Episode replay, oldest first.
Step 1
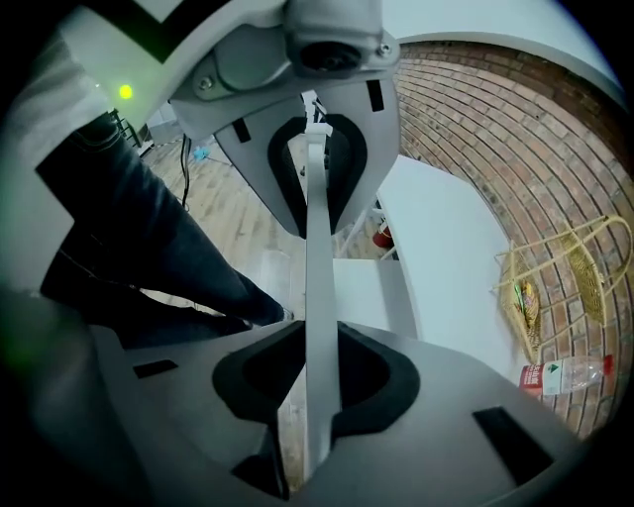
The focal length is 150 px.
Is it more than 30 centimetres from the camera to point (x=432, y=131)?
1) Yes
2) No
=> 1)
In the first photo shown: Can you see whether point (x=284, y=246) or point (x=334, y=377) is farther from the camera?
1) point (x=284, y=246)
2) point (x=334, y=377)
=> 1)
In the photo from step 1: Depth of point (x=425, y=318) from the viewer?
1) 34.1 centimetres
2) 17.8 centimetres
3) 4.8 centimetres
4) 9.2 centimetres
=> 2)
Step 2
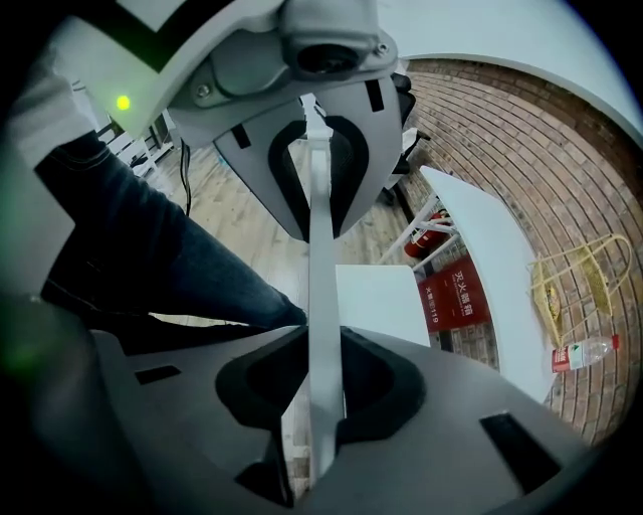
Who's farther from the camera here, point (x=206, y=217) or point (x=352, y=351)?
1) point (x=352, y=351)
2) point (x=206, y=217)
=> 2)
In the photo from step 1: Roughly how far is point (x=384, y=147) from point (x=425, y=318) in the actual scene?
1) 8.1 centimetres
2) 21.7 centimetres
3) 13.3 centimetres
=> 2)
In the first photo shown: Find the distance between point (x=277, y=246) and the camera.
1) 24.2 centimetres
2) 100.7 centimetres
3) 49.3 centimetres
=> 2)
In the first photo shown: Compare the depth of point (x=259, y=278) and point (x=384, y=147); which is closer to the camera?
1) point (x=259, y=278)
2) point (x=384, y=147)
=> 2)
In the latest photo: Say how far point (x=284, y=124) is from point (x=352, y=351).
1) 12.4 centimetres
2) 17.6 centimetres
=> 1)
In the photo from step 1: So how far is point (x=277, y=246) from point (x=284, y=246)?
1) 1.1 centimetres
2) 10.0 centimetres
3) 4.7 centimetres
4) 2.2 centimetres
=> 3)
